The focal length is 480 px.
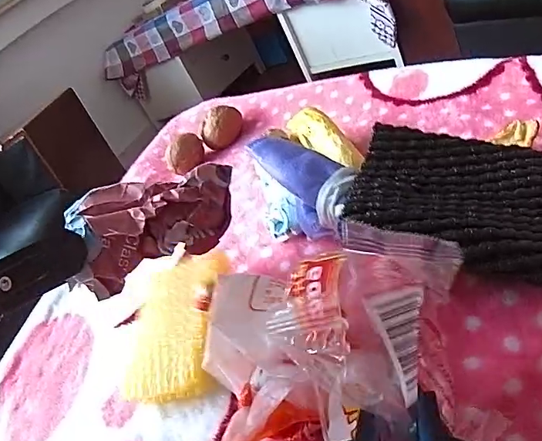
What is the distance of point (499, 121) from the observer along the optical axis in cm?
25.5

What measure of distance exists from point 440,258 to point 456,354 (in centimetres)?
6.3

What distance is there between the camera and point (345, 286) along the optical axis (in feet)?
0.38

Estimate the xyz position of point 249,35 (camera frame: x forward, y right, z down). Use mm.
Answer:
(2196, -144, -890)

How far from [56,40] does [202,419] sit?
2075mm

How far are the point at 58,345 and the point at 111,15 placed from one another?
82.89 inches

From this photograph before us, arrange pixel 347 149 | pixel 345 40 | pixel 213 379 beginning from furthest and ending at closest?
pixel 345 40 → pixel 347 149 → pixel 213 379

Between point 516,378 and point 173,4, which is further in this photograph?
point 173,4

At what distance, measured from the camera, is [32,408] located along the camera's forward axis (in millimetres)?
271

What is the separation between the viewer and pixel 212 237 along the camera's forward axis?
0.646 feet

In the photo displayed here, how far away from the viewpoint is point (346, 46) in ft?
5.05

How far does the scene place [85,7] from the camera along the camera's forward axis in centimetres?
191.0

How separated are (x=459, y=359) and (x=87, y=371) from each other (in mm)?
217

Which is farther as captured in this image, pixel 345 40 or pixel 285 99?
pixel 345 40

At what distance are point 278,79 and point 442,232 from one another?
2029 mm

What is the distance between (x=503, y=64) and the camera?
0.28 m

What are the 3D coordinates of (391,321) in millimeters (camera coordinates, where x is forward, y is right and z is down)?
(107, 28, 24)

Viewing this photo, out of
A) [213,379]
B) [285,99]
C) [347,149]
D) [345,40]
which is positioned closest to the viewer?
[213,379]

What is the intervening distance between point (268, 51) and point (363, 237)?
2.27 metres

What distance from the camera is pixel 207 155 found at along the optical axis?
0.41 meters

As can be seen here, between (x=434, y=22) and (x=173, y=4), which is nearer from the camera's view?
(x=434, y=22)

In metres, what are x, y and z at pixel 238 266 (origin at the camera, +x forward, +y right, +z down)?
(0.268, -0.018, 0.025)

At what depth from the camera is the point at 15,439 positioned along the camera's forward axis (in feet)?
0.84
